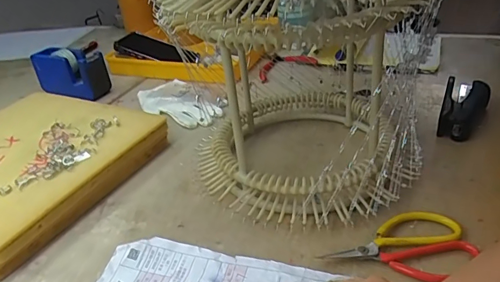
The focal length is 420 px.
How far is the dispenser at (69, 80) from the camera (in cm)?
72.7
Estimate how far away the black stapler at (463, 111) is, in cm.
53.4
